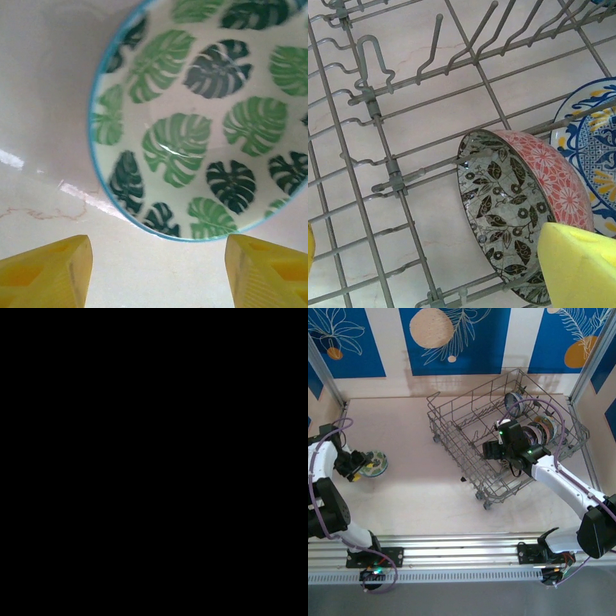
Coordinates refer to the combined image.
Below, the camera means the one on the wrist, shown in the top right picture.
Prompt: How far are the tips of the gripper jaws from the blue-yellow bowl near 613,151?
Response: 21.3 centimetres

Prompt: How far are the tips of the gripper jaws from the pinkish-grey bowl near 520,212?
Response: 16.2 centimetres

